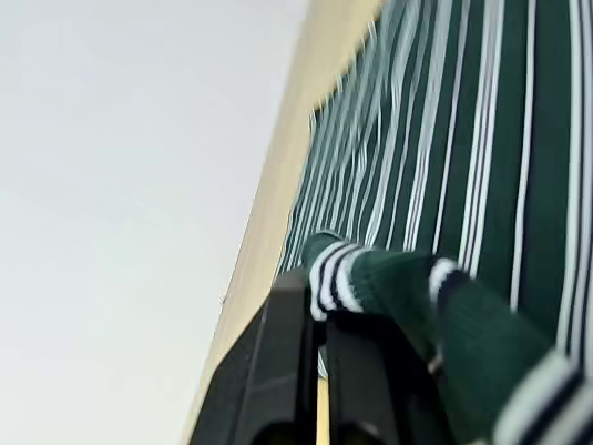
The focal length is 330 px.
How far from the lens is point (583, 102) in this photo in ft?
0.356

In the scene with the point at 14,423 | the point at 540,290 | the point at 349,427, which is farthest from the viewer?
the point at 14,423

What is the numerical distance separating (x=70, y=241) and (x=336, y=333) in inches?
27.34

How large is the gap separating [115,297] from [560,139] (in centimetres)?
70.5

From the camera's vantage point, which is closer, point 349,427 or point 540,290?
point 349,427

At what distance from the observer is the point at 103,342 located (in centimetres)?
63.0

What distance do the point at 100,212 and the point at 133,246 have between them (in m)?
0.084

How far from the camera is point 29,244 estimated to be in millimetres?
596

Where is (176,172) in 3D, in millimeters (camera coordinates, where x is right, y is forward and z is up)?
(-240, 692, 99)

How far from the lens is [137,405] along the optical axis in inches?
25.40

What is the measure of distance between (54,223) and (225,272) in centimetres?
31.2

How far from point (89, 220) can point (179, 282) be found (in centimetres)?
19.5

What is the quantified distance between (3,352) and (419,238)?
71.8 cm

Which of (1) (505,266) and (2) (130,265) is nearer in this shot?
(1) (505,266)

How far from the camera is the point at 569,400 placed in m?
0.074

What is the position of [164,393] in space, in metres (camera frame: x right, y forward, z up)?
(-0.260, 0.663, -0.338)

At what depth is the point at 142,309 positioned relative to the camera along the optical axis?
659 mm

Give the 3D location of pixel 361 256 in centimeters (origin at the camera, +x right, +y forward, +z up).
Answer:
(1.4, 7.0, -0.7)

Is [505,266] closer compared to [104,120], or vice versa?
[505,266]

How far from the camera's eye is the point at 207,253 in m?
0.707

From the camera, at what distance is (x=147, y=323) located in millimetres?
660

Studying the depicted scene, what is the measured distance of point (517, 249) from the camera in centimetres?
10.4

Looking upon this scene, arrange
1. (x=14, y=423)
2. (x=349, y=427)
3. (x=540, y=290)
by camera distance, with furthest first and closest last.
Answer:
(x=14, y=423) > (x=540, y=290) > (x=349, y=427)
